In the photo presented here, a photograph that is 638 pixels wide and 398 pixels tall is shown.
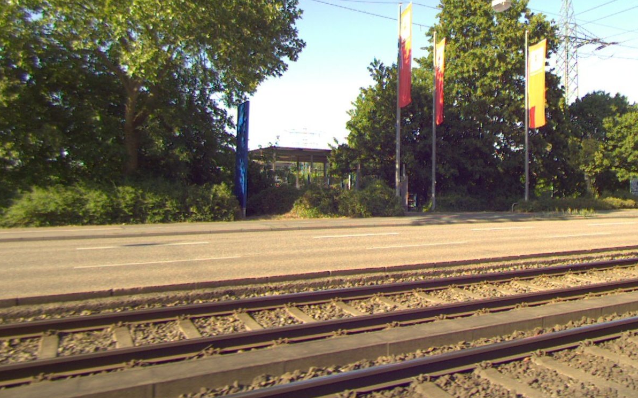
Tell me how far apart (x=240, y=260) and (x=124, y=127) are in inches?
528

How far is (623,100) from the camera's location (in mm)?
38606

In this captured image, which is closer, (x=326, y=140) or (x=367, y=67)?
(x=367, y=67)

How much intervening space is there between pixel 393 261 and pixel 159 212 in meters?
12.7

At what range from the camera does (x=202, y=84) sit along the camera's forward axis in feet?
86.9

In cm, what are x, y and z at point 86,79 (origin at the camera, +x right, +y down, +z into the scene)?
(-1017, -511, 2463)

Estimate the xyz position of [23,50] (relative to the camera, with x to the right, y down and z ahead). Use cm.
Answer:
(-1086, -535, 2091)

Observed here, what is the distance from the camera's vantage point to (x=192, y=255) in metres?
11.9

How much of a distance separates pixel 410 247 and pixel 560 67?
53.4m

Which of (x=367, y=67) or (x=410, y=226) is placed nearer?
(x=410, y=226)

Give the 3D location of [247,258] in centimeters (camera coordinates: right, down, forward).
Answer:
(-138, 114, 1084)

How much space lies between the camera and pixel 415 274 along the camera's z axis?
8.78 meters

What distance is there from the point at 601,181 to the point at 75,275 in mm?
38708

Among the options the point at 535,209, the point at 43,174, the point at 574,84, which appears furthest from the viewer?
the point at 574,84

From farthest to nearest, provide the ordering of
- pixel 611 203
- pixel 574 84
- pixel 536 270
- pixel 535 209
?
1. pixel 574 84
2. pixel 611 203
3. pixel 535 209
4. pixel 536 270

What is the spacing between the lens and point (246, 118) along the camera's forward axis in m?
22.6

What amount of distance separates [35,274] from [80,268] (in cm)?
77

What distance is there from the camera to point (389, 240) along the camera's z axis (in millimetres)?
14134

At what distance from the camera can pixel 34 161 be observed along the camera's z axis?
810 inches

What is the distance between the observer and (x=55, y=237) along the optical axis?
15995mm

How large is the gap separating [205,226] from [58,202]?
5086 mm

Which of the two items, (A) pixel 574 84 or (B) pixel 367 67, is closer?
(B) pixel 367 67

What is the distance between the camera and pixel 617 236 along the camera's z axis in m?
14.1
